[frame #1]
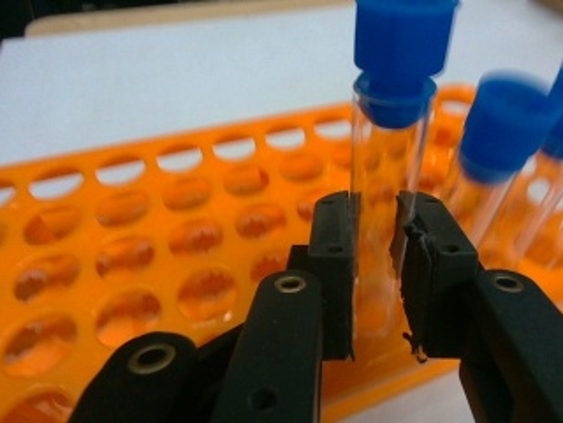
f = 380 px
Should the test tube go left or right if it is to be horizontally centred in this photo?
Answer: Left
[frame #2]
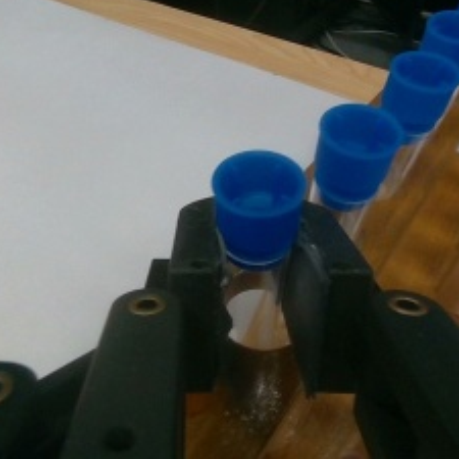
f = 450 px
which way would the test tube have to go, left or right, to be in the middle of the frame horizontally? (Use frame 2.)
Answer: Left
